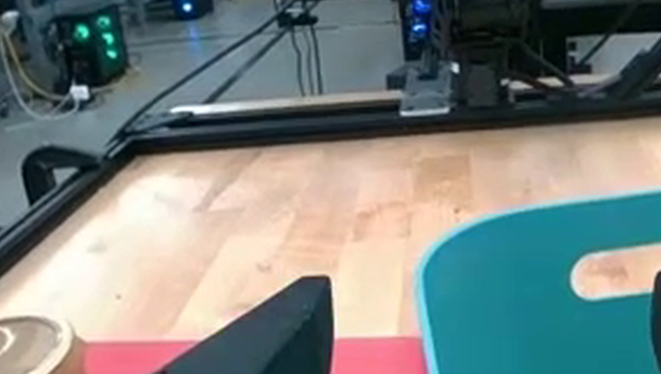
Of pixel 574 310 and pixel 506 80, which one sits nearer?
pixel 574 310

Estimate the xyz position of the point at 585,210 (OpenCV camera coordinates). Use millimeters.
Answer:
(97, 9, 277)

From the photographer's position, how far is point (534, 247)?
11.01 inches

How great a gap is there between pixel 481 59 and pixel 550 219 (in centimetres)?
49.4

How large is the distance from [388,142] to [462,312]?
1.617 feet

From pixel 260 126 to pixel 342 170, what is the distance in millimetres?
147

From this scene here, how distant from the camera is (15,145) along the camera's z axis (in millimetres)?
4104

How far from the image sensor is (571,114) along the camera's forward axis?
733mm

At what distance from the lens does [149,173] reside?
30.15 inches

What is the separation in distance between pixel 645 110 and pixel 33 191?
608 millimetres

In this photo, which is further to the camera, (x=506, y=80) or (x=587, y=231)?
(x=506, y=80)

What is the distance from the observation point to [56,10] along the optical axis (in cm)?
491.3

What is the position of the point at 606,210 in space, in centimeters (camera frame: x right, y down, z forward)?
(10.6, 0.9, 27.7)

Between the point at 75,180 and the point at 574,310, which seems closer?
the point at 574,310

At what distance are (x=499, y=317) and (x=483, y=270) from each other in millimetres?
21

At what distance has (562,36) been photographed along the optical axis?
3.374ft

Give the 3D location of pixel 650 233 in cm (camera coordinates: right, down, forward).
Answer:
(12.4, 1.8, 28.0)

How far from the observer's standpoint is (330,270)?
524mm

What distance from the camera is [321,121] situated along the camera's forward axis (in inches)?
31.42

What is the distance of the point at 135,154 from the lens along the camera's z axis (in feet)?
2.660

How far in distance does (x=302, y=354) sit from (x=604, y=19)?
101.3 centimetres
